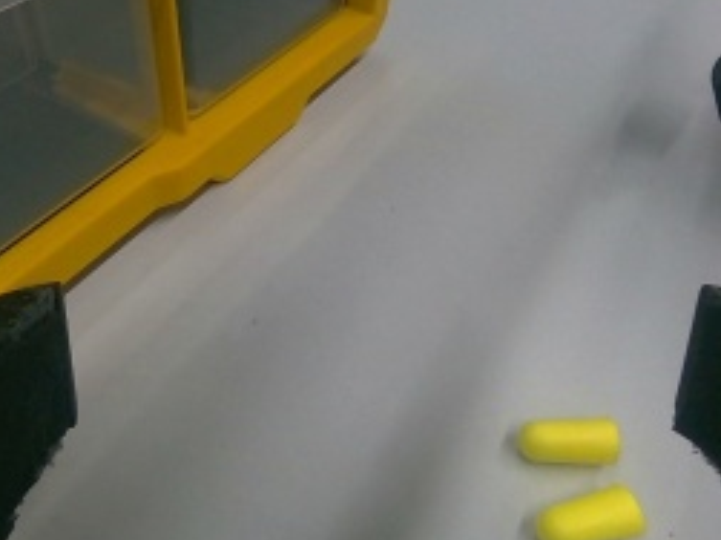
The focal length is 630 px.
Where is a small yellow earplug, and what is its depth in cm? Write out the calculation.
Location: (575, 443)
Edges: (518, 440), (619, 440)
Apparent span = 619 - 518 = 101 px
Real span ≈ 2.6 cm
Depth = focal length * real span / apparent span = 630 * 2.6 / 101 = 16.2 cm
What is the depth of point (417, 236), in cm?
22.6
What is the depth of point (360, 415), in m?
0.176
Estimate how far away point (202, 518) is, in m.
0.154
